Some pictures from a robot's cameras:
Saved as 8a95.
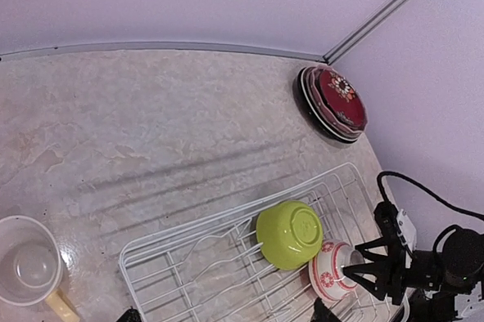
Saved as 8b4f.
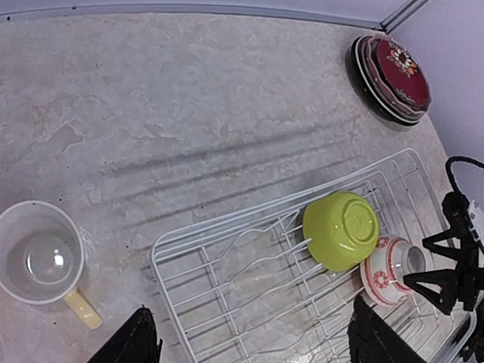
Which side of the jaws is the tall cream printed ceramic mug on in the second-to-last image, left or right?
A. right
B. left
B. left
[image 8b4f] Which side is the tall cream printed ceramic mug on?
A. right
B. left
B. left
